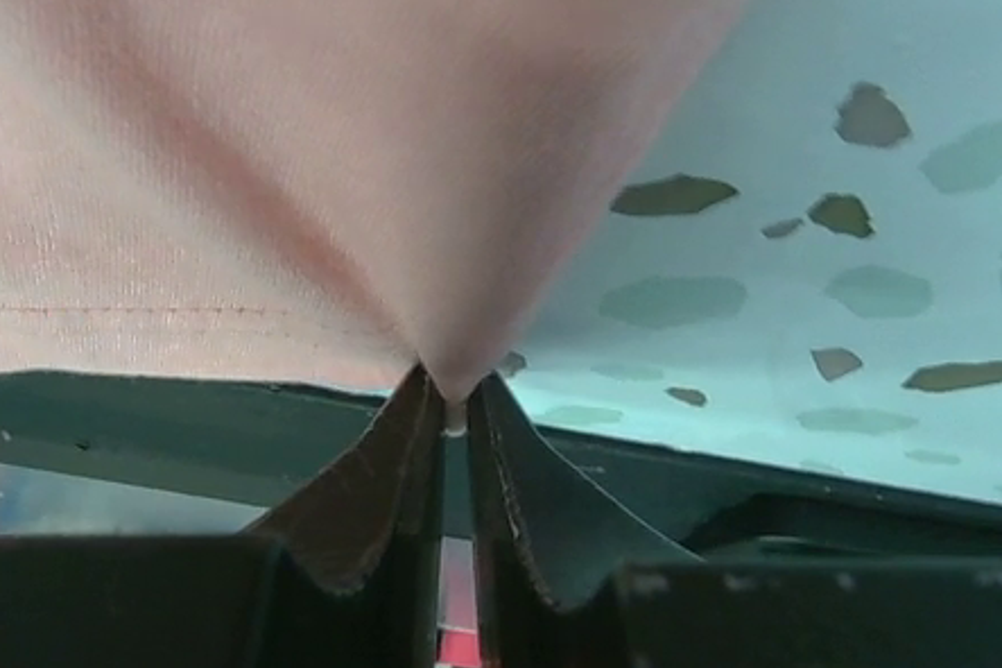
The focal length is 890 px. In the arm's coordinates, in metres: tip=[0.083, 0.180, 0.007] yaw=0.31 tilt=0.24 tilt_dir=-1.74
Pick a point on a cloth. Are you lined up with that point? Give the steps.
Cloth: pixel (236, 48)
Going straight down, the gripper lands at: (457, 367)
Gap right in the image: about -0.019 m
Gap up in the image: about 0.079 m
Image right, in the arm's axes = (cos(yaw), sin(yaw)) = (cos(0.31), sin(0.31)) = (0.952, 0.305)
Image up, in the arm's axes = (-sin(yaw), cos(yaw)) = (-0.305, 0.952)
Move = gap right * image right + gap up * image up = -0.019 * (0.952, 0.305) + 0.079 * (-0.305, 0.952) = (-0.042, 0.069) m
New position = tip + move = (0.083, 0.180) + (-0.042, 0.069) = (0.041, 0.249) m
Distance to move = sqrt((-0.042)^2 + 0.069^2) = 0.081 m
Lined up (within 0.02 m)? 0.081 >= 0.02, so no
